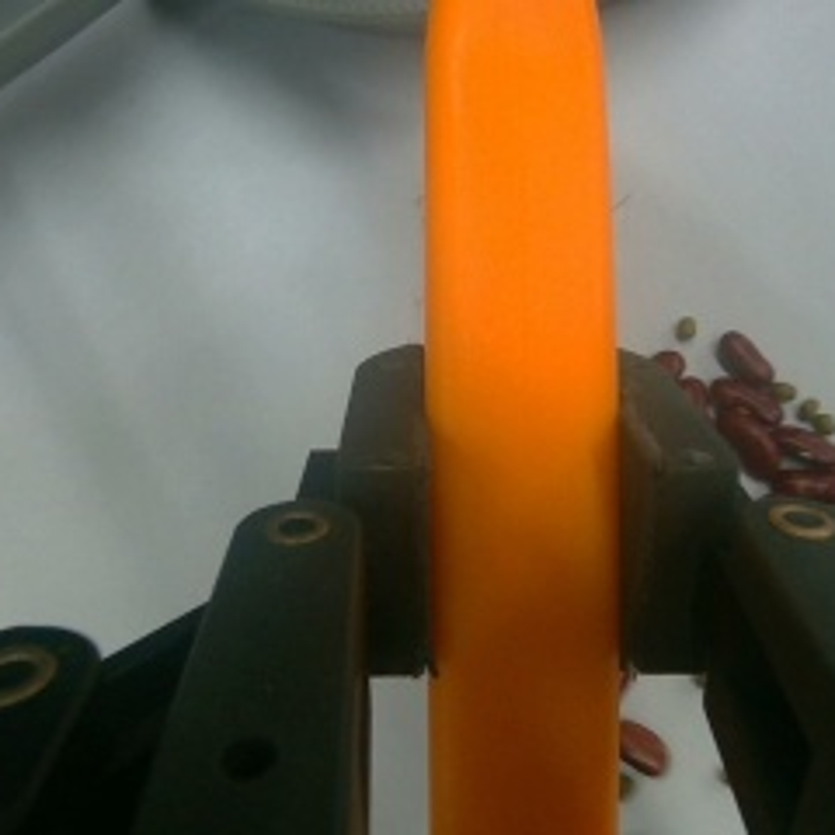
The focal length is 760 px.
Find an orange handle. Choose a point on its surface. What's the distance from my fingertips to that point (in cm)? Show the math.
Where the fingertips would meet: pixel (507, 461), depth ≈ 11.2 cm
Orange handle: pixel (523, 349), depth ≈ 7.1 cm
Ahead = object depth − fingertip depth = 7.1 − 11.2 = -4.1 cm
Right of the fingertips ≈ -0.2 cm
Down from the fingertips ≈ -1.3 cm
Straight-line distance = √(ahead² + right² + down²) = √((-4.1)² + (-0.2)² + (-1.3)²) = 4.3 cm
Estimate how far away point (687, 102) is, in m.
0.190
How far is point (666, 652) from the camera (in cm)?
7.3
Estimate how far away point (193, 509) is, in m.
0.183
